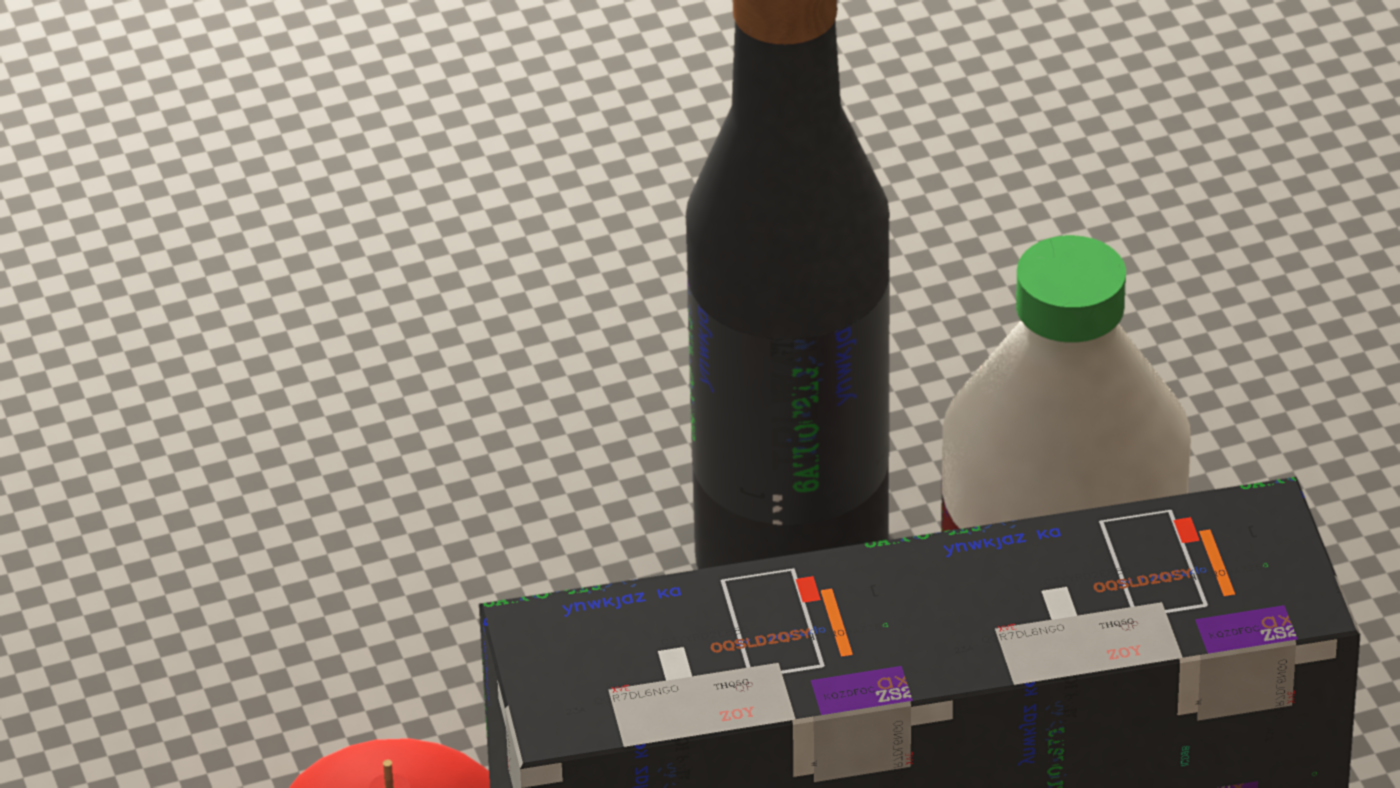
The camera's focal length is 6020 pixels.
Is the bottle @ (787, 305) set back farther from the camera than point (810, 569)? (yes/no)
yes
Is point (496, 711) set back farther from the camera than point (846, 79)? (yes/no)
no
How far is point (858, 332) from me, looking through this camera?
1.77 m
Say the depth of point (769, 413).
1.78 m
